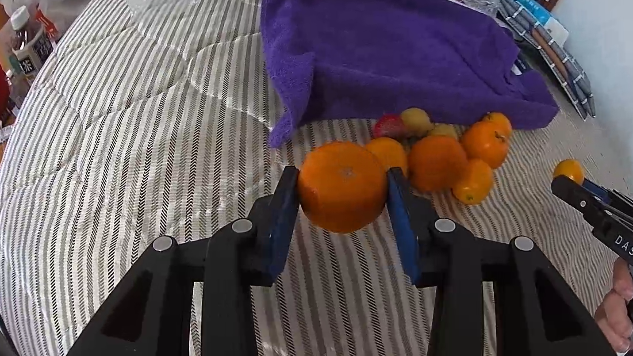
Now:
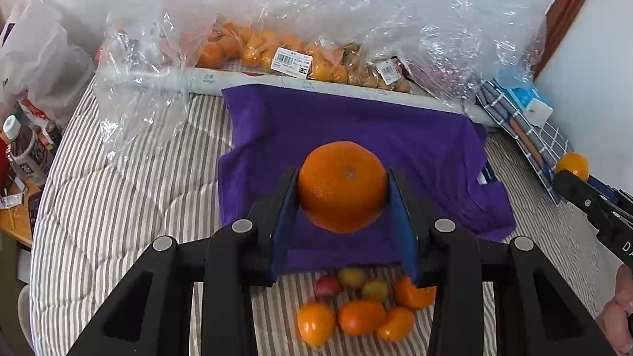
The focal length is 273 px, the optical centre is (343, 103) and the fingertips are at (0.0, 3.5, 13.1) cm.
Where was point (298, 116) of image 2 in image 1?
out of view
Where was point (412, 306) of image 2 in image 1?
[486, 160]
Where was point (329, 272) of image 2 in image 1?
[391, 113]
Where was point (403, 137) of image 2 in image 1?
[439, 25]
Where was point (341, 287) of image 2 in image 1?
[407, 132]
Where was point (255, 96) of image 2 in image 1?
out of view
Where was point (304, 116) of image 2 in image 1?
out of view
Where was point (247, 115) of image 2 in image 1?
out of view
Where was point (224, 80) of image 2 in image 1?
out of view
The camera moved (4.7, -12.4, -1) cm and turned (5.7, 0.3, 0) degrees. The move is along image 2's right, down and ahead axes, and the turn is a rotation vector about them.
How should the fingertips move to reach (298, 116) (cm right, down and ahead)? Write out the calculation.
In image 1: out of view, so can't triangulate
Depth: about 33.8 cm
Right of the camera = (x - centre x) * depth / focal length = (298 - 343) * 33.8 / 273 = -5.6 cm
Down from the camera = (y - centre y) * depth / focal length = (116 - 103) * 33.8 / 273 = 1.6 cm
From the fingertips = (right, down, depth) - fingertips = (-5.6, 1.6, 33.8) - (0.0, 3.5, 13.1) = (-5.6, -1.9, 20.7) cm
Between the fingers? no
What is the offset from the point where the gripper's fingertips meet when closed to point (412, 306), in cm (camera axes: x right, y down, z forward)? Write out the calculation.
In image 1: (486, 160)
Lens distortion: too large to triangulate
Depth: about 19.4 cm
Right of the camera: about 6.4 cm
Down from the camera: about 18.7 cm
From the fingertips = (right, down, depth) - fingertips = (6.4, 18.7, 19.4) - (0.0, 3.5, 13.1) = (6.4, 15.2, 6.3) cm
Between the fingers? no
